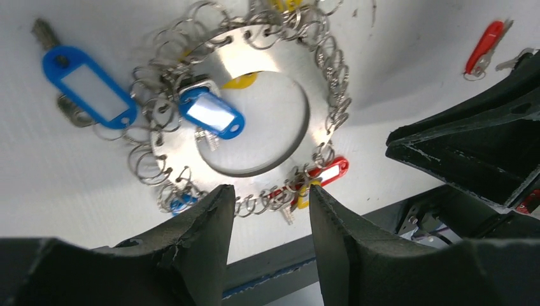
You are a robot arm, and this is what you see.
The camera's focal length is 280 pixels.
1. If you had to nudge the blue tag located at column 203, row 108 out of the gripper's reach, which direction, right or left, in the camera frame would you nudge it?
Left.
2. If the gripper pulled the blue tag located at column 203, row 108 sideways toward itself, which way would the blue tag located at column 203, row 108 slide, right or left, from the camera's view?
Right.
